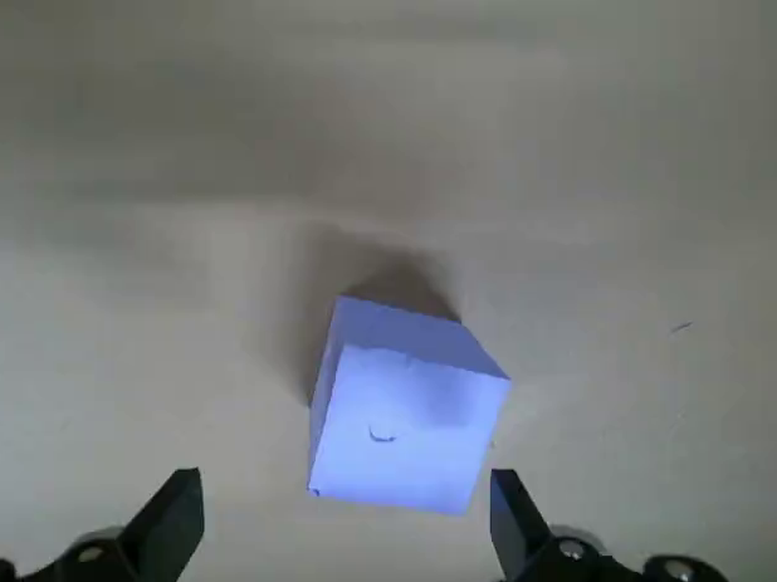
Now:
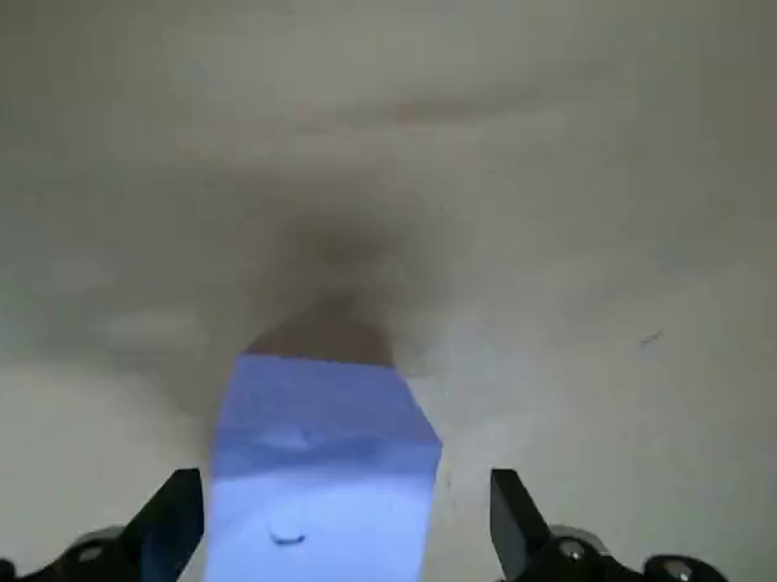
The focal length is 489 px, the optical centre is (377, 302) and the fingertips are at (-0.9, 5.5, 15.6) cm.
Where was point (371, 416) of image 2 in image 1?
[453, 356]
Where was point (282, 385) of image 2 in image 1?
[378, 321]
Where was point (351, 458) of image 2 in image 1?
[434, 382]
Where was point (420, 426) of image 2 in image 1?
[490, 366]
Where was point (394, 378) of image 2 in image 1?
[462, 330]
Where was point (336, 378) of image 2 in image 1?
[415, 326]
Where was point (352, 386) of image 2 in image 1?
[430, 333]
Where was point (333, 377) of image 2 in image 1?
[413, 325]
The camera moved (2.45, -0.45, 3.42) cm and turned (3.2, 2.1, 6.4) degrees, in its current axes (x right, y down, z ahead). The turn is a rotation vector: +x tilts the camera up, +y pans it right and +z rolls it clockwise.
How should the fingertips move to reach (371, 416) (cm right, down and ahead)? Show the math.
Match in image 1: (453, 356)
Lens distortion: small
Corrected for the turn = (453, 356) rotated by (-3.2, -2.1, -6.4) degrees = (442, 376)
Parallax in x = 442 - 371 = 71 px
Pixels from centre = 442 - 377 = 65 px
Depth = (focal length * move right - pixels from centre * move ahead) / parallax = (489 * 2.45 - 65 * 3.42) / 71 = (1198.05 - 222.3) / 71 = 975.75 / 71 = 13.7 cm
Right of the camera = (x - centre x) * depth / focal length = (371 - 377) * 13.7 / 489 = -0.2 cm
Down from the camera = (y - centre y) * depth / focal length = (416 - 302) * 13.7 / 489 = 3.2 cm
Offset = (right, down, depth) - fingertips = (-0.2, 3.2, 13.7) - (-0.9, 5.5, 15.6) = (0.7, -2.3, -1.9) cm
Between the fingers? no
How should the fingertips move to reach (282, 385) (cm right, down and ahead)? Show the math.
Match in image 1: (378, 321)
Lens distortion: small
Corrected for the turn = (378, 321) rotated by (-3.2, -2.1, -6.4) degrees = (364, 349)
Parallax in x = 364 - 282 = 82 px
Pixels from centre = 364 - 377 = -13 px
Depth = (focal length * move right - pixels from centre * move ahead) / parallax = (489 * 2.45 - (-13) * 3.42) / 82 = (1198.05 - (-44.46)) / 82 = 1242.51 / 82 = 15.2 cm
Right of the camera = (x - centre x) * depth / focal length = (282 - 377) * 15.2 / 489 = -3.0 cm
Down from the camera = (y - centre y) * depth / focal length = (385 - 302) * 15.2 / 489 = 2.6 cm
Offset = (right, down, depth) - fingertips = (-3.0, 2.6, 15.2) - (-0.9, 5.5, 15.6) = (-2.1, -2.9, -0.4) cm
Between the fingers? no
